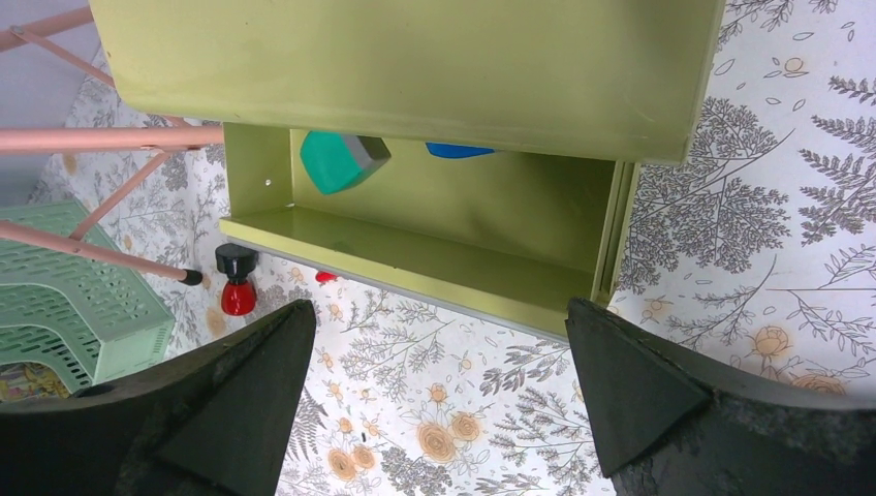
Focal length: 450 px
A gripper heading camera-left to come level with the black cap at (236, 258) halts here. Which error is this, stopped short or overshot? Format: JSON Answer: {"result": "stopped short"}
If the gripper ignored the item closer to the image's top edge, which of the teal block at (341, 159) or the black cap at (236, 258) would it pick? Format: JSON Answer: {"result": "the black cap"}
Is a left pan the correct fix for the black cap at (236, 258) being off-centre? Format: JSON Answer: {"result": "yes"}
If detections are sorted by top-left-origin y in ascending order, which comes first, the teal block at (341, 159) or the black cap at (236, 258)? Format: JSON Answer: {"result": "the teal block"}
